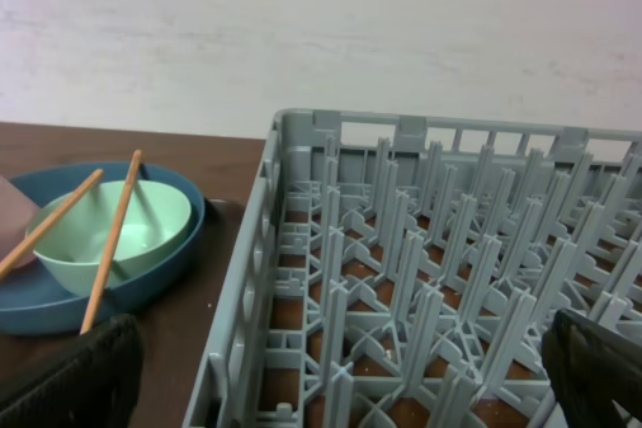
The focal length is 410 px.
Straight-line distance, gripper fingertips to the dark blue bowl seen at 19,311? No need to be exact.

0.25 m

How far is the mint green bowl seen at 67,250 displaced sideways from the gripper fingers? No need to be exact.

left: 0.22 m

How far ahead of the fingertips, along the gripper's axis, is the mint green bowl seen at 67,250? No need to be exact.

0.22 m

